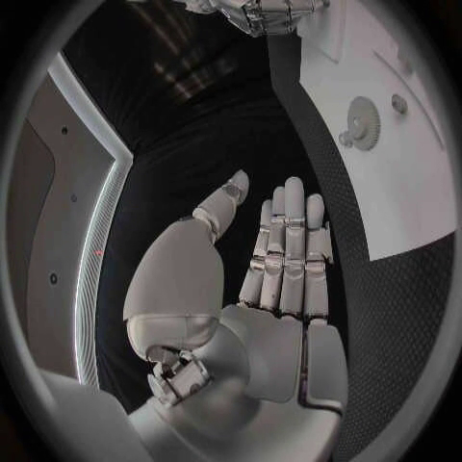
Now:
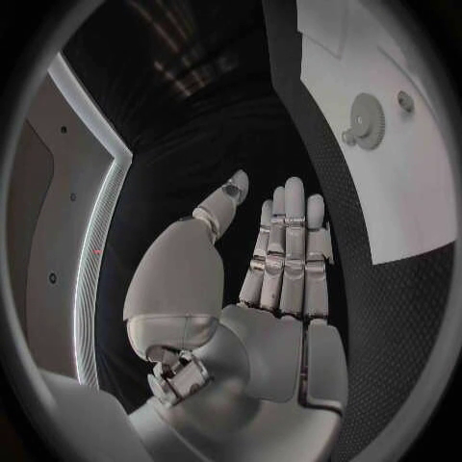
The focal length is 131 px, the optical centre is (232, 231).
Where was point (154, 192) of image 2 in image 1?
[155, 194]
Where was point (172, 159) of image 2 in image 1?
[173, 160]
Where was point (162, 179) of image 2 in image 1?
[162, 180]
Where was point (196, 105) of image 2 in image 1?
[197, 107]
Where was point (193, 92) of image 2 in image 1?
[194, 94]
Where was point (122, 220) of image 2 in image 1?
[123, 221]
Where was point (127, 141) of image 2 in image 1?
[128, 143]
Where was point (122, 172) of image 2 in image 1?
[123, 173]
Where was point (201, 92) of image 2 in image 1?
[201, 94]
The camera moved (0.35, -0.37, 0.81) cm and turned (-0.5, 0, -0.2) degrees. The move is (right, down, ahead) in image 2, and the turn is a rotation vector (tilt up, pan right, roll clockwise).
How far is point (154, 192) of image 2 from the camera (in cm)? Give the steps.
Match in image 1: (155, 194)
Lens distortion: too large to triangulate
Estimated depth ≈ 99.0 cm
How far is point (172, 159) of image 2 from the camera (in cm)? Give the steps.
Match in image 1: (173, 160)
Lens distortion: too large to triangulate
Estimated depth ≈ 103.7 cm
